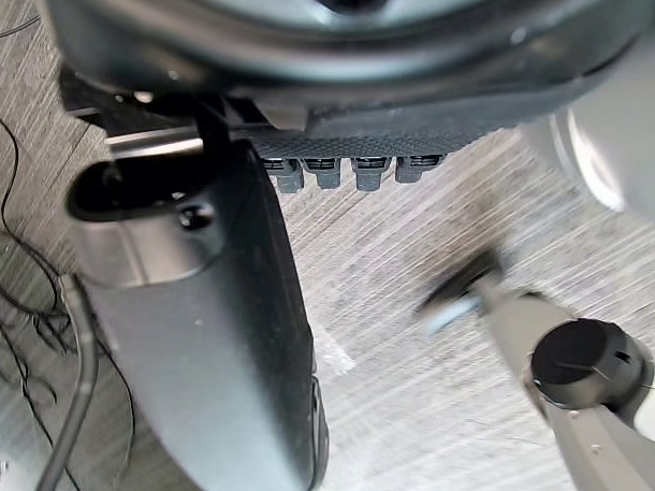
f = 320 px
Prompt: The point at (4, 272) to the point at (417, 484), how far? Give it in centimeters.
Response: 121.1 centimeters

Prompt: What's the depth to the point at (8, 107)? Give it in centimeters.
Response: 70.5 centimeters

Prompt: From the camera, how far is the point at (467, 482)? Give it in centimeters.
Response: 78.1 centimeters

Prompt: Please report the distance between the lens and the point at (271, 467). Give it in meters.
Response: 0.071 meters

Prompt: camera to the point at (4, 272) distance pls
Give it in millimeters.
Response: 880 millimeters

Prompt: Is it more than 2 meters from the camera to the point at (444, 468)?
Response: no

